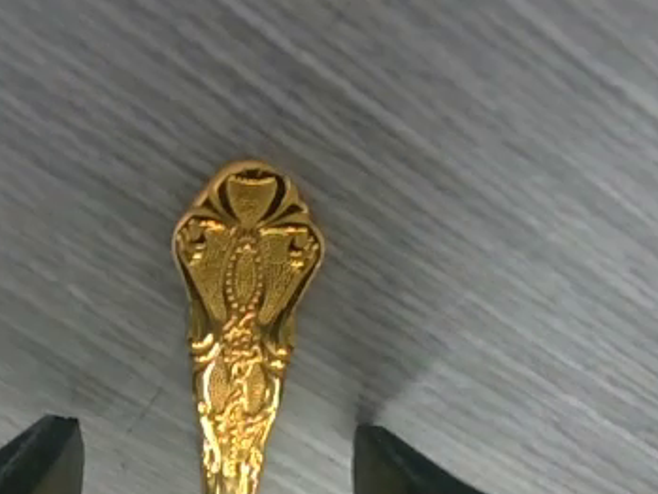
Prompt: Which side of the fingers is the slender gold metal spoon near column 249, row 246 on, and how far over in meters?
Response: Right: 0.007 m.

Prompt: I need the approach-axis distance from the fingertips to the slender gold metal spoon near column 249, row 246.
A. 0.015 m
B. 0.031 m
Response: A

